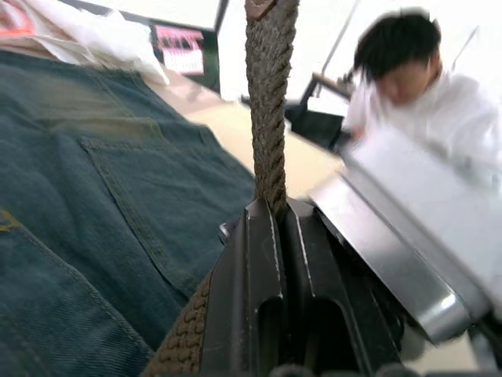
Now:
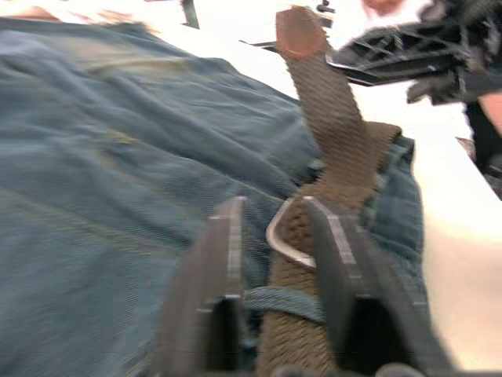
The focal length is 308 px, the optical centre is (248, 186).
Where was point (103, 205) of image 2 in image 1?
out of view
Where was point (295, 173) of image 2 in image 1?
hidden
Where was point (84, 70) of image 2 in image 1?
[35, 120]
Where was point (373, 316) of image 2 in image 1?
on the gripper
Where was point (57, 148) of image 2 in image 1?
out of view
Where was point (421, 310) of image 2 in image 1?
on the gripper
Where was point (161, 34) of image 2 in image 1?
[160, 86]
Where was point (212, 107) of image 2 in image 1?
[160, 186]
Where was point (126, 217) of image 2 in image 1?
out of view
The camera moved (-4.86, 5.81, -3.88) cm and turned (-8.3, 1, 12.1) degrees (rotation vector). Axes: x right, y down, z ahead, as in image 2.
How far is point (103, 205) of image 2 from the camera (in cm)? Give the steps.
Same point in image 1: out of view, so can't triangulate
Depth ≈ 16.2 cm
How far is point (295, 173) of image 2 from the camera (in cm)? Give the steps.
Same point in image 1: hidden, so can't triangulate
Depth ≈ 22.5 cm
